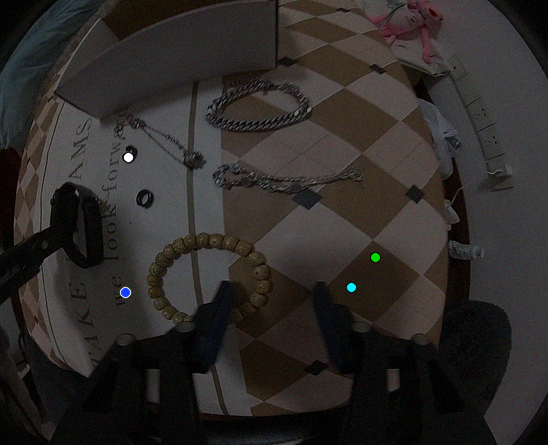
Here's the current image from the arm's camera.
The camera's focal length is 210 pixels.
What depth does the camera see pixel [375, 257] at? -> ~13.1 cm
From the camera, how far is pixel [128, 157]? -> ~13.4 cm
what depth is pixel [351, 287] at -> ~13.1 cm
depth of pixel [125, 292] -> ~13.3 cm
